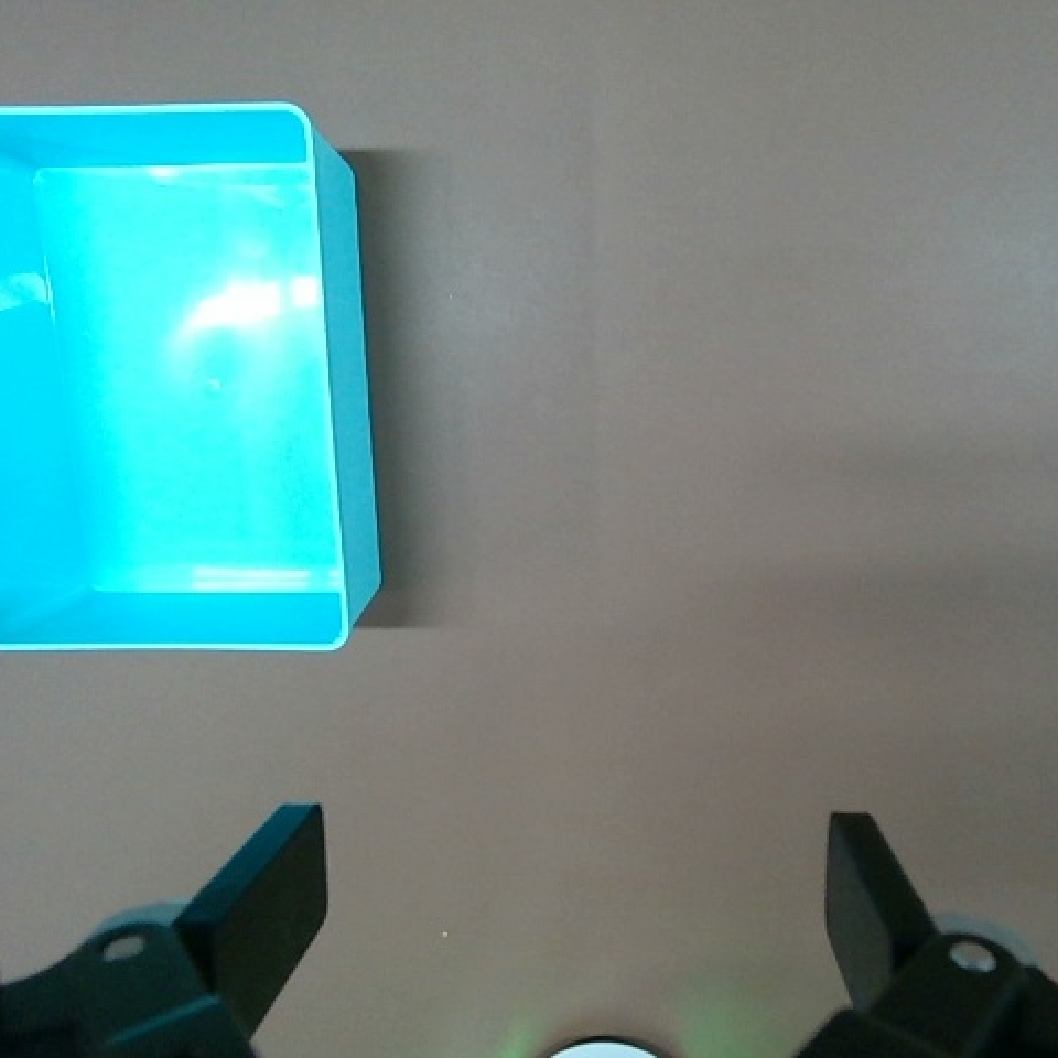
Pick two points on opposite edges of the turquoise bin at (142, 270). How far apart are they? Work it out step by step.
True span ≈ 32.7 cm
Edge pixels: (143, 107), (152, 647)
Apparent span = √((152 - 143)² + (647 - 107)²) = 540 px
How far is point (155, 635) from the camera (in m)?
0.56
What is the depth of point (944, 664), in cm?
63.9
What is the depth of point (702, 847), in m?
0.67
